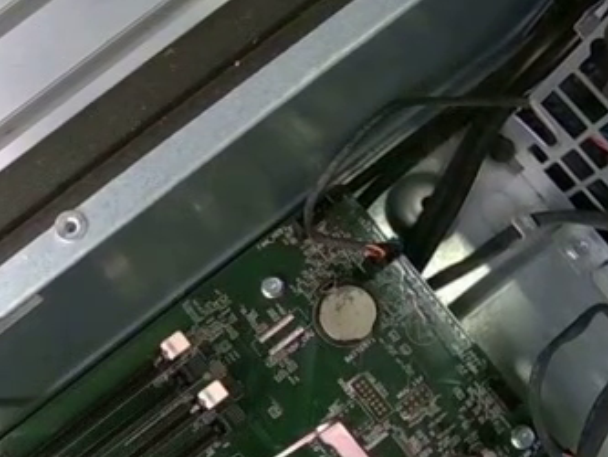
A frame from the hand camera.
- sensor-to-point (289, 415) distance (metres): 0.249
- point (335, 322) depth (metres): 0.256
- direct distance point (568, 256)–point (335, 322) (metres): 0.096
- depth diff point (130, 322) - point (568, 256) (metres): -0.048
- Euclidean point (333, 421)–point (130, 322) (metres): 0.078
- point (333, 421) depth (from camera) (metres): 0.250
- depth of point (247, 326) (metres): 0.254
